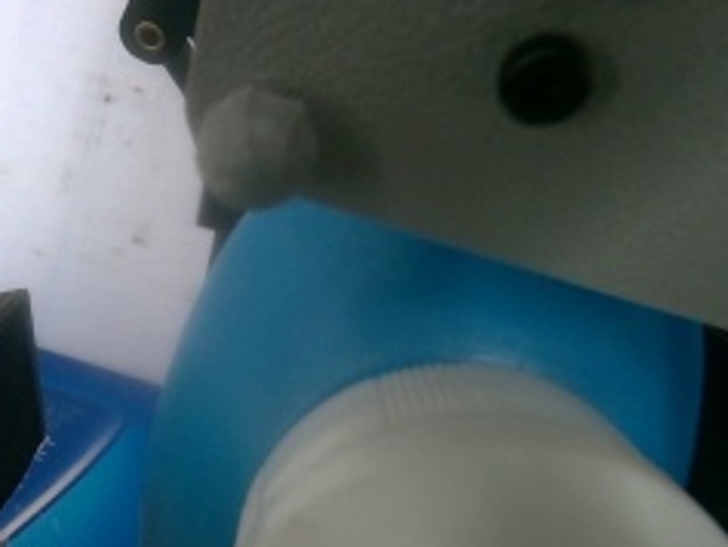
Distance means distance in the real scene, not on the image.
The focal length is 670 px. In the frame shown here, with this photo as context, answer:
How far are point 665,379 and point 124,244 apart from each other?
1.043 ft

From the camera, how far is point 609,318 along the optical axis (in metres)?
0.081

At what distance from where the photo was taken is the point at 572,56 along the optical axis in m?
0.046

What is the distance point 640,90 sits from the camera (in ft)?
0.154

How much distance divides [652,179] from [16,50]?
0.359m

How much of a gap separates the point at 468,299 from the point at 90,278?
32.3cm

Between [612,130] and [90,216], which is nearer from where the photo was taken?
[612,130]

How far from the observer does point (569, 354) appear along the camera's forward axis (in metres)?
0.079

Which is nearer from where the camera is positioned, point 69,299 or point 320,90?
point 320,90

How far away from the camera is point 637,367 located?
0.270 ft

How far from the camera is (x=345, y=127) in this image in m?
0.049

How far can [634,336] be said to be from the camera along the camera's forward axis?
0.270 ft

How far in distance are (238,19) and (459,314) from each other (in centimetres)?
4.4

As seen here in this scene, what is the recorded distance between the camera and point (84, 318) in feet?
1.185

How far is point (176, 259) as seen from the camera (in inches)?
14.06

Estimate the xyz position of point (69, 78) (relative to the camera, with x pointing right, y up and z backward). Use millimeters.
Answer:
(-155, 103, -331)

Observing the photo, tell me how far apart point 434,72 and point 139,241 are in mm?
333

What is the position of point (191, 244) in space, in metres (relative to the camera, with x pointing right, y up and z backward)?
(-0.095, 0.016, -0.356)

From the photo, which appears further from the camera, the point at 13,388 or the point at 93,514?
the point at 93,514

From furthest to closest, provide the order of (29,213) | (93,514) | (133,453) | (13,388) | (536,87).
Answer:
(29,213) → (133,453) → (93,514) → (13,388) → (536,87)

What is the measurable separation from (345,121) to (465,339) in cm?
3.6

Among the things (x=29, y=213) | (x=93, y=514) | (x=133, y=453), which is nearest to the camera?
(x=93, y=514)

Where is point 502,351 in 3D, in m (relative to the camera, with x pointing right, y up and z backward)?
(0.015, -0.009, -0.077)
